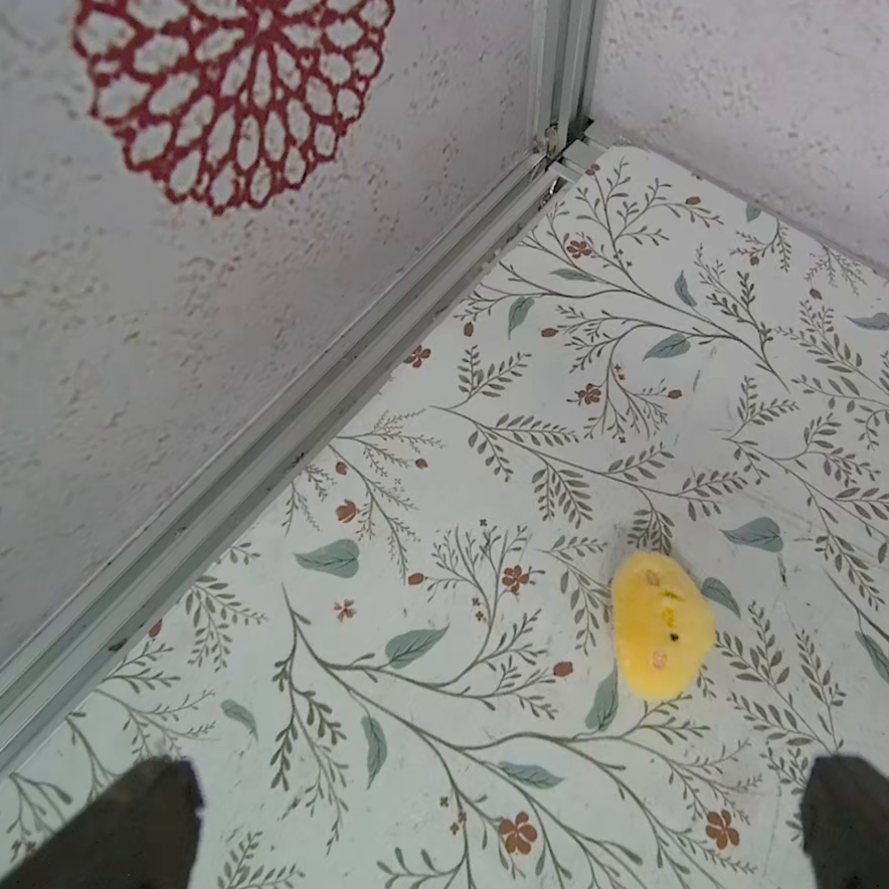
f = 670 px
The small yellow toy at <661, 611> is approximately five centimetres in width.
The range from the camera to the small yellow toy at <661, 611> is thirty-one centimetres.
